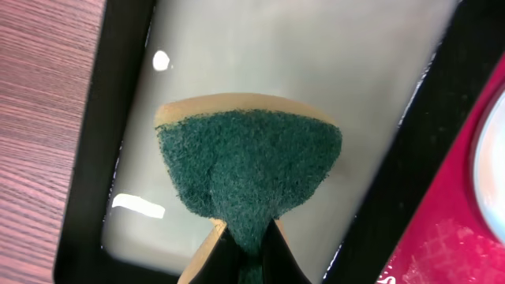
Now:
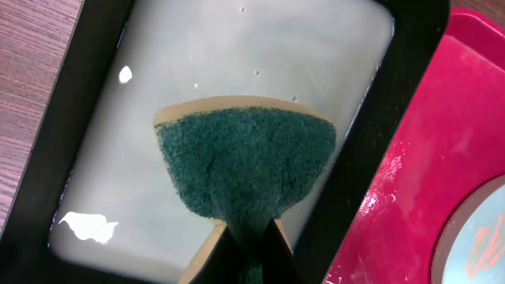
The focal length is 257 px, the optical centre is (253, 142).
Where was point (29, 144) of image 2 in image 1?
[74, 154]
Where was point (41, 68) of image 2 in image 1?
[76, 81]
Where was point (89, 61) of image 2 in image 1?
[116, 72]
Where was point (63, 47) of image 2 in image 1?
[92, 57]
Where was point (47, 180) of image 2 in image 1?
[92, 191]
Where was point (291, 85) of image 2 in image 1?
[331, 75]
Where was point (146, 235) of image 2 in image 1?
[188, 236]
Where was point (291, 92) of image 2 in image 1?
[331, 83]
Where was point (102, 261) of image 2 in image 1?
[149, 260]
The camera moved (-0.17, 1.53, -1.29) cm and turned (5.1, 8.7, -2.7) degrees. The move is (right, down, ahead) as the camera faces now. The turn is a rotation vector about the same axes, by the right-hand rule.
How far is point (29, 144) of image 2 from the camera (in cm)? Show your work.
Same point in image 1: (74, 154)
Lens distortion: small
Without the rotation = (74, 154) rotated by (-5.1, -8.7, 2.7) degrees = (6, 170)
Shift in y = 170 − 144 = 26 px
Pixels from centre = 170 − 142 = 28 px
Depth = (focal length × move down − pixels from centre × move ahead) ÷ shift = (257 × 1.53 − 28 × (-1.29)) ÷ 26 = (393.21 − (-36.12)) ÷ 26 = 429.33 ÷ 26 = 16.5 cm
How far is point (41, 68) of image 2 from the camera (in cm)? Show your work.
Same point in image 1: (76, 81)
Lens distortion: small
Without the rotation = (76, 81) rotated by (-5.1, -8.7, 2.7) degrees = (19, 89)
Shift in x = 19 − 41 = -22 px
Pixels from centre = 19 − 253 = -234 px
Depth = (focal length × move right − pixels from centre × move ahead) ÷ shift = (257 × (-0.17) − (-234) × (-1.29)) ÷ (-22) = (-43.69 − 301.86) ÷ (-22) = -345.55 ÷ (-22) = 15.7 cm
